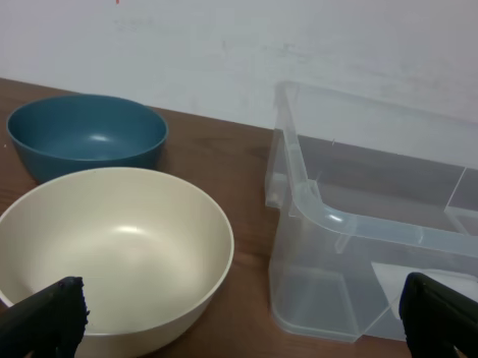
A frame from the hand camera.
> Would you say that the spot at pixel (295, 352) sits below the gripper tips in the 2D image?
yes
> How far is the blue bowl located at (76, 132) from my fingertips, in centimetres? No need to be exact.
41 cm
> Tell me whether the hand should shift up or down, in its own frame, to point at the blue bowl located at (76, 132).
down
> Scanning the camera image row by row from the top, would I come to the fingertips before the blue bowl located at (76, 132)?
no
